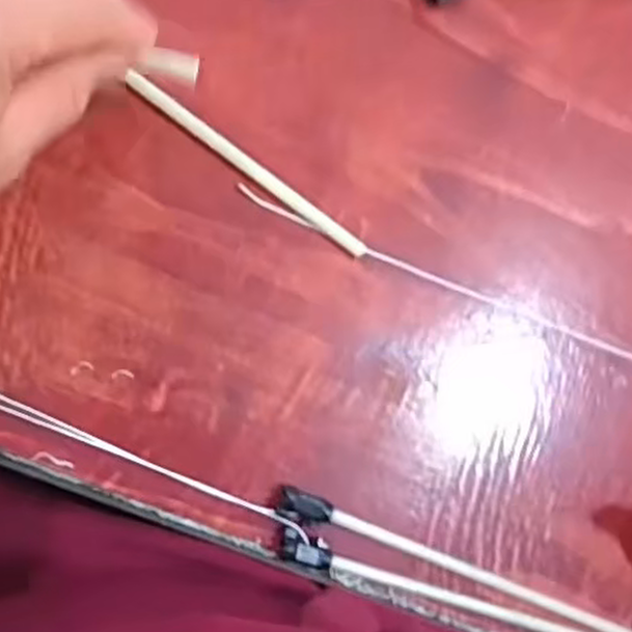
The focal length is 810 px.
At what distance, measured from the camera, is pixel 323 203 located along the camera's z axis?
366 millimetres

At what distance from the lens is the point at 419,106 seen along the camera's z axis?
38.0 cm

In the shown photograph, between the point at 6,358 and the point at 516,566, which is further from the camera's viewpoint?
the point at 516,566

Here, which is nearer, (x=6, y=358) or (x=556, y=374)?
(x=6, y=358)

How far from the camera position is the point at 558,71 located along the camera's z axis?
39.6 cm

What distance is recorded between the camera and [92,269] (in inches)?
13.45

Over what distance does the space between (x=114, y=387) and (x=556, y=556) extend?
0.216 metres

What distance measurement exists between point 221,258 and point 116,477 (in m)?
0.104

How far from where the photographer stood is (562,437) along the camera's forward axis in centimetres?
37.9

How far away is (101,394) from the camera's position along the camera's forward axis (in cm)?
33.8

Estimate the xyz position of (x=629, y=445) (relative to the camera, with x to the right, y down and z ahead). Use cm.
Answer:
(14.0, 6.1, 38.3)

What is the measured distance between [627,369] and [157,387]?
210 millimetres

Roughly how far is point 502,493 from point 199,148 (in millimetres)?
203

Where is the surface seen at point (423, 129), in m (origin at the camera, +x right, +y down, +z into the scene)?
(0.044, -0.076, 0.379)

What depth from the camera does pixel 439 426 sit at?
36.8 cm

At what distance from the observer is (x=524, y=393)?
1.243 ft

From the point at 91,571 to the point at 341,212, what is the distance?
19.2 centimetres

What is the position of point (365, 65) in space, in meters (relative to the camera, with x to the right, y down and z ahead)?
(0.018, -0.101, 0.374)

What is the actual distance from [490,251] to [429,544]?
0.132m

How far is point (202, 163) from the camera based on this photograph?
356 mm
